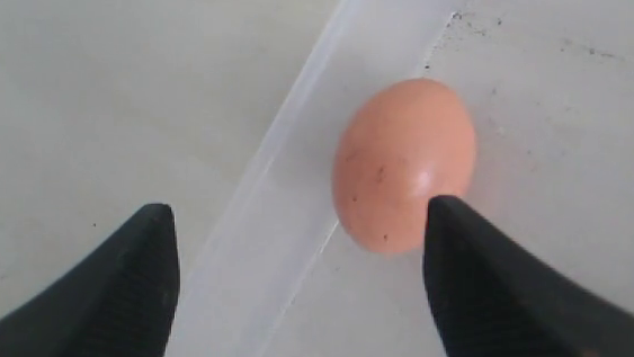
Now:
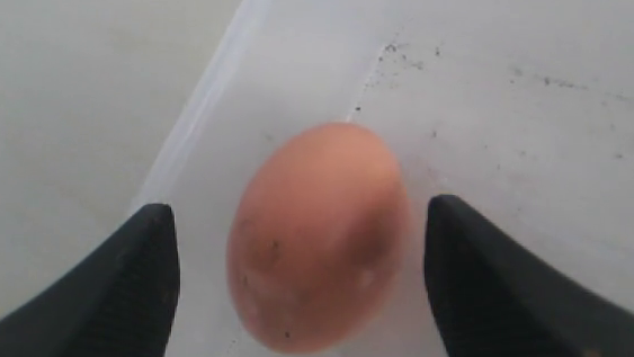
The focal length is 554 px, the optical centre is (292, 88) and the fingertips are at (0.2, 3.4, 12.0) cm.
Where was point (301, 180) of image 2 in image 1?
[398, 123]
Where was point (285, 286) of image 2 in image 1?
[387, 202]
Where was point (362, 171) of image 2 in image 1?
[447, 118]
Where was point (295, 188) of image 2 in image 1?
[394, 129]
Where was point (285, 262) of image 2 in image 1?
[387, 185]
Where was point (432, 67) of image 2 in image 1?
[494, 34]
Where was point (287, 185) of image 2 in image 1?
[387, 126]
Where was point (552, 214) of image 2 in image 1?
[588, 158]
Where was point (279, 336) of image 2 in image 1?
[379, 238]
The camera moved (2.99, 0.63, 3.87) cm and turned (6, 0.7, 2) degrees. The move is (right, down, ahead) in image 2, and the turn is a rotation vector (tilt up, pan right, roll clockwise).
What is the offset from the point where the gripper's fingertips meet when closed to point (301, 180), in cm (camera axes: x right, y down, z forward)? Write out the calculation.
In image 1: (398, 123)
Lens distortion: small
Without the rotation = (398, 123) rotated by (-6, -0.7, -2) degrees = (394, 178)
Disparity in x = 394 - 301 = 93 px
Pixels from centre = 394 - 292 = 102 px
Depth = (focal length * move right - pixels from centre * move ahead) / disparity = (554 * 2.99 - 102 * 3.87) / 93 = (1656.46 - 394.74) / 93 = 1261.72 / 93 = 13.6 cm
Right of the camera = (x - centre x) * depth / focal length = (301 - 292) * 13.6 / 554 = 0.2 cm
Down from the camera = (y - centre y) * depth / focal length = (180 - 88) * 13.6 / 554 = 2.3 cm
From the fingertips = (right, down, depth) - fingertips = (0.2, 2.3, 13.6) - (0.2, 3.4, 12.0) = (0.0, -1.1, 1.6) cm
Between the fingers? no
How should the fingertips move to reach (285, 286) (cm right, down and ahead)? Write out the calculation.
In image 1: (387, 202)
Lens distortion: small
Without the rotation = (387, 202) rotated by (-6, -0.7, -2) degrees = (388, 260)
Disparity in x = 388 - 285 = 103 px
Pixels from centre = 388 - 292 = 96 px
Depth = (focal length * move right - pixels from centre * move ahead) / disparity = (554 * 2.99 - 96 * 3.87) / 103 = (1656.46 - 371.52) / 103 = 1284.94 / 103 = 12.5 cm
Right of the camera = (x - centre x) * depth / focal length = (285 - 292) * 12.5 / 554 = -0.2 cm
Down from the camera = (y - centre y) * depth / focal length = (286 - 88) * 12.5 / 554 = 4.5 cm
From the fingertips = (right, down, depth) - fingertips = (-0.2, 4.5, 12.5) - (0.2, 3.4, 12.0) = (-0.4, 1.1, 0.5) cm
Between the fingers? maybe
